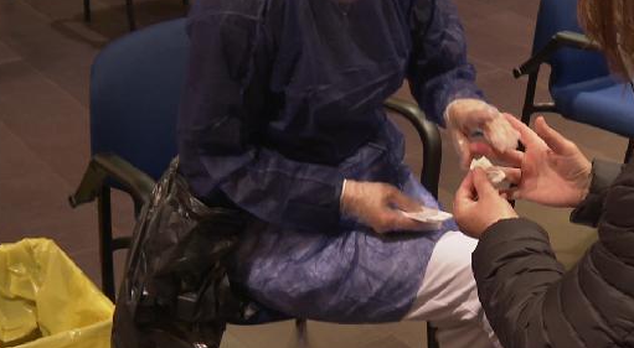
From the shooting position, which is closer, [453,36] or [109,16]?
[453,36]

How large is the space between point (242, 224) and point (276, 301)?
0.14 meters

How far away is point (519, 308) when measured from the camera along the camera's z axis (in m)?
1.27

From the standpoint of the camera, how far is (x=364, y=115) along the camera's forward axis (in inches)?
71.8

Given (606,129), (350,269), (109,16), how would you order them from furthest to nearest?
(109,16)
(606,129)
(350,269)

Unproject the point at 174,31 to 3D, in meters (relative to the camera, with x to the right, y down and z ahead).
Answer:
(-0.28, -0.28, 2.13)

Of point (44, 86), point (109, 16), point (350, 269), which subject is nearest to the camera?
point (350, 269)

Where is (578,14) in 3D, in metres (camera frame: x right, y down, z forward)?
(0.32, -0.20, 1.28)

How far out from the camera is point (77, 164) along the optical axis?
3582 millimetres

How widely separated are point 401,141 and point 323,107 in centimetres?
29

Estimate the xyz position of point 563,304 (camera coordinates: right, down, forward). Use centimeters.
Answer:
(28, 15, 119)

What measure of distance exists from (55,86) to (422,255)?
279 centimetres

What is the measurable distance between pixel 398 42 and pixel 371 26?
0.34 ft

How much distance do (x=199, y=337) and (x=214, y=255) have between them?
0.49ft

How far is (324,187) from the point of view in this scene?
1733mm

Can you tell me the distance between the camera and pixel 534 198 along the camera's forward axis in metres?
1.72

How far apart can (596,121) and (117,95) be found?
4.30ft

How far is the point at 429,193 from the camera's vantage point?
207cm

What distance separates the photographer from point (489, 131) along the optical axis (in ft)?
6.16

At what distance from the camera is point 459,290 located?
1.81m

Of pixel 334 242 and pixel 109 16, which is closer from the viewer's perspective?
pixel 334 242

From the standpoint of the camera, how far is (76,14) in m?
5.22

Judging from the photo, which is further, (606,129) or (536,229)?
(606,129)
